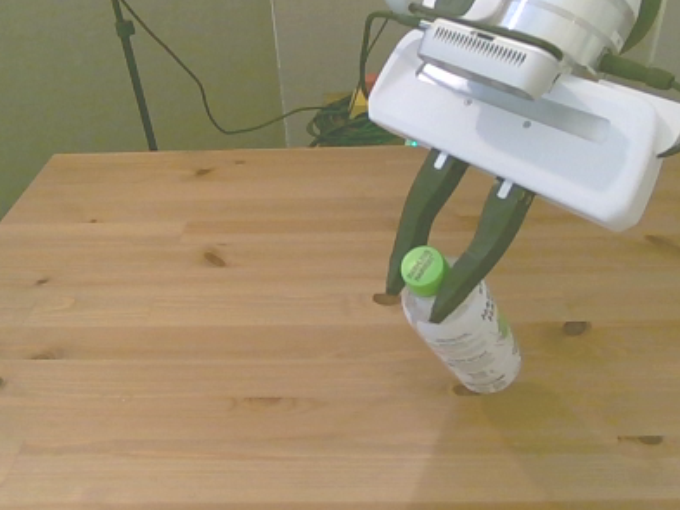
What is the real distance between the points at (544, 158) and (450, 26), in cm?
11.3
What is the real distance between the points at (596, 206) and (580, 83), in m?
0.076
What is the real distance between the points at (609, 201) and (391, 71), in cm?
17.9
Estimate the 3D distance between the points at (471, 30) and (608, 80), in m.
0.091
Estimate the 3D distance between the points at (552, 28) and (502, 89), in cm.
5.1
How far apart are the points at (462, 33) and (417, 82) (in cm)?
4.5
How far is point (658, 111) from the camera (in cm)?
37.3
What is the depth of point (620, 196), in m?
0.370
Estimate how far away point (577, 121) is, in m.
0.397
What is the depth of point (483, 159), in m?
0.423
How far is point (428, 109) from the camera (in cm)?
45.5
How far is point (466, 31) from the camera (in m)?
0.446
